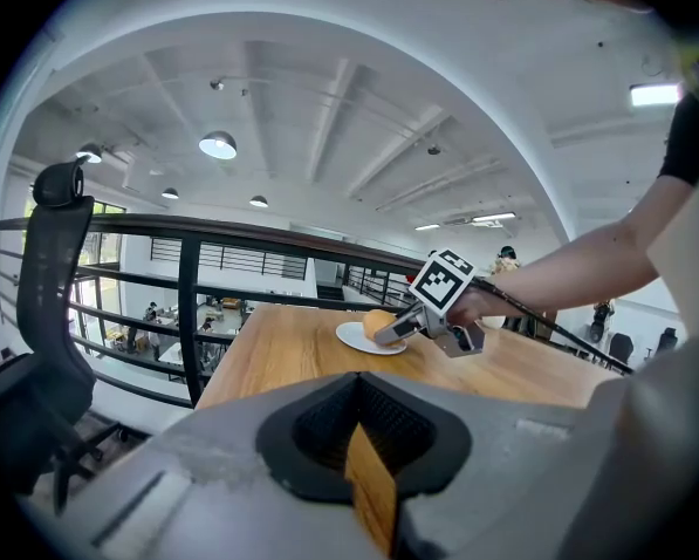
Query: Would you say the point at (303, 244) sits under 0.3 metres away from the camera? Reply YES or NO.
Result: NO
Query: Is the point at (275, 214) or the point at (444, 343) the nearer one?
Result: the point at (444, 343)
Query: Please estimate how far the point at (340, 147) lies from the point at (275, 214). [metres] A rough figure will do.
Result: 3.1 metres
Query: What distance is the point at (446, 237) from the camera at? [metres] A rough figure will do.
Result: 5.6 metres
